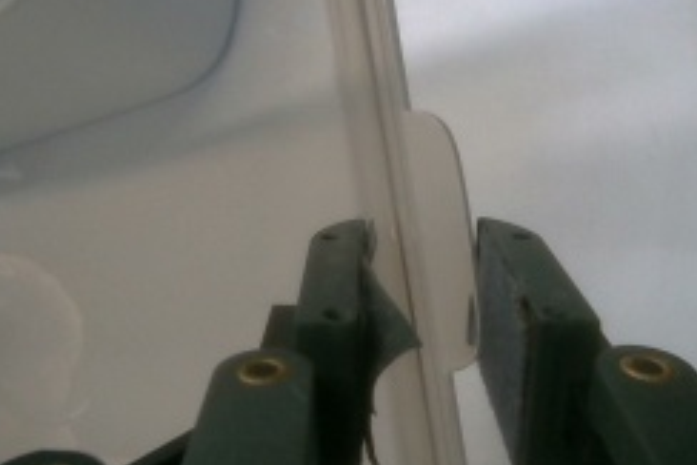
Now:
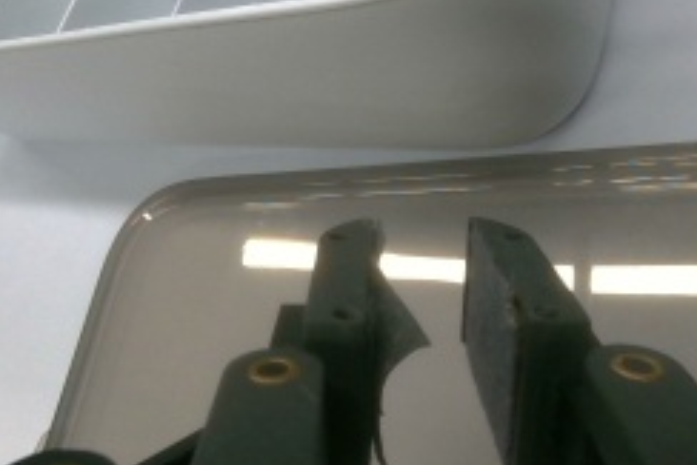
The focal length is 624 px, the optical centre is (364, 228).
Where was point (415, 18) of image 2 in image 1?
[40, 13]
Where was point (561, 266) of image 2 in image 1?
[227, 149]
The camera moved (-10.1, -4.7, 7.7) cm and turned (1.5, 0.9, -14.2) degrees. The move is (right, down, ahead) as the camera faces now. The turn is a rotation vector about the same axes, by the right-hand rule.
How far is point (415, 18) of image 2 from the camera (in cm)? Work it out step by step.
Same point in image 1: (40, 13)
Lens distortion: small
With the camera's turn undone = (40, 13) rotated by (-1.5, -0.9, 14.2) degrees = (92, -44)
Parallax in x = 92 - 415 = -323 px
Pixels from centre = 92 - 364 = -272 px
Depth = (focal length * move right - pixels from centre * move ahead) / parallax = (624 * (-10.1) - (-272) * 7.7) / (-323) = (-6302.4 - (-2094.4)) / (-323) = -4208 / (-323) = 13.0 cm
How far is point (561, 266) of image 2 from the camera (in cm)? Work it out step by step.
Same point in image 1: (227, 149)
Lens distortion: small
With the camera's turn undone = (227, 149) rotated by (-1.5, -0.9, 14.2) degrees = (239, 133)
Parallax in x = 239 - 561 = -322 px
Pixels from centre = 239 - 364 = -125 px
Depth = (focal length * move right - pixels from centre * move ahead) / parallax = (624 * (-10.1) - (-125) * 7.7) / (-322) = (-6302.4 - (-962.5)) / (-322) = -5339.9 / (-322) = 16.6 cm
